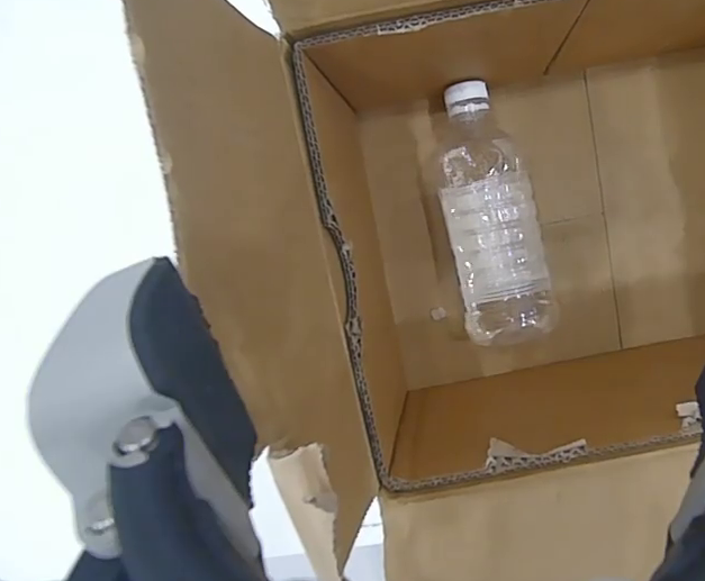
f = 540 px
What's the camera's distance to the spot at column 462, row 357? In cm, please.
41.7 centimetres

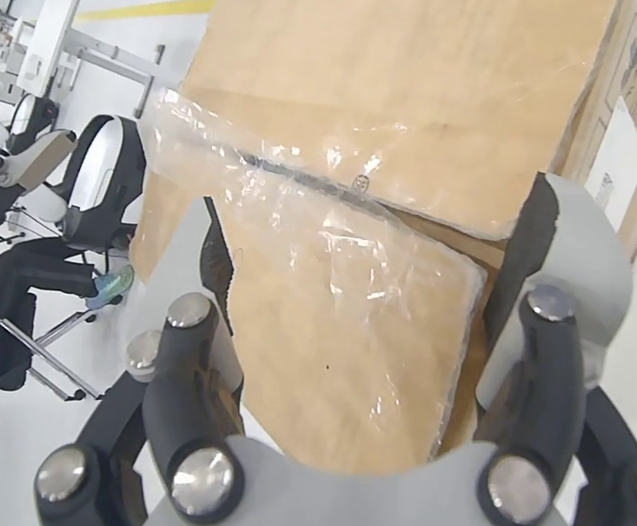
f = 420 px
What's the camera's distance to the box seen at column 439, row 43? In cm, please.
15.3 centimetres

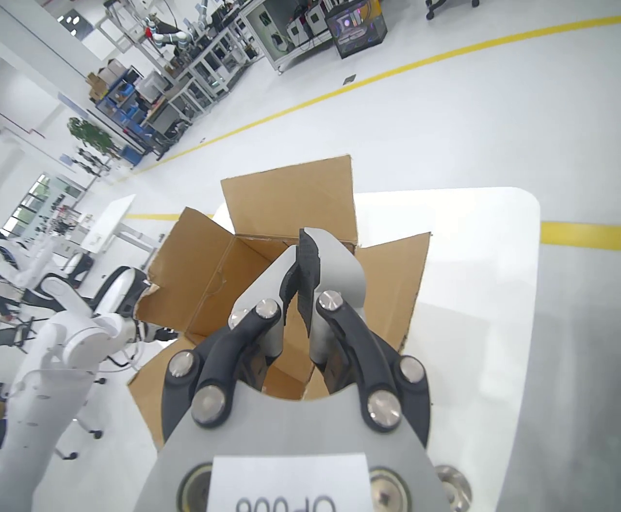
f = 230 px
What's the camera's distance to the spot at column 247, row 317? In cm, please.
8.4 centimetres

